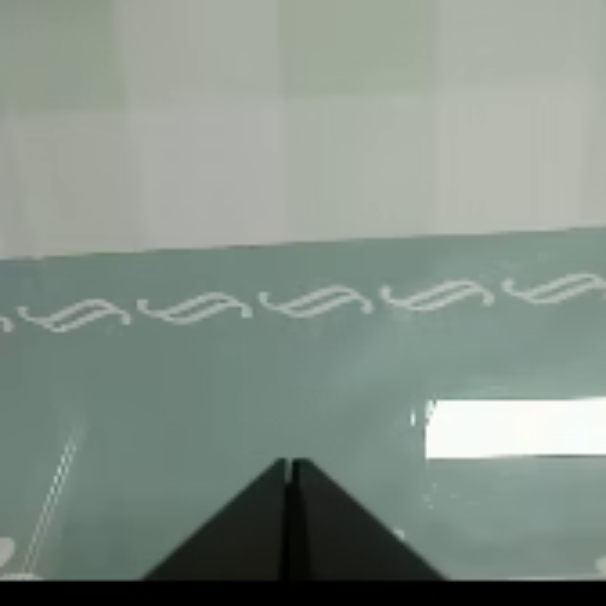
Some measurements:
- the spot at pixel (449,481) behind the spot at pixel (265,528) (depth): 0.15 m
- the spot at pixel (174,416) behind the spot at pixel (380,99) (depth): 0.05 m
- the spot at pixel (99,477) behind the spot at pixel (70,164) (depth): 0.05 m
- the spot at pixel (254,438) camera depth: 0.29 m
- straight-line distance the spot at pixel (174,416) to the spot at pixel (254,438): 0.03 m
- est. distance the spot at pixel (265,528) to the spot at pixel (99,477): 0.16 m
